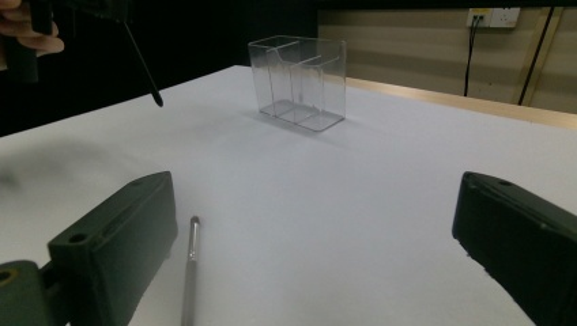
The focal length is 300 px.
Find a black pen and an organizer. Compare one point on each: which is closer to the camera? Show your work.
Black pen: pixel (195, 222), depth: about 25.1 cm
Organizer: pixel (300, 64), depth: about 34.4 cm
Comparison: 25.1 < 34.4
Answer: black pen
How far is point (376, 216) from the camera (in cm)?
24.1
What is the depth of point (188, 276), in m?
0.210
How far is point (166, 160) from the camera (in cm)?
35.4
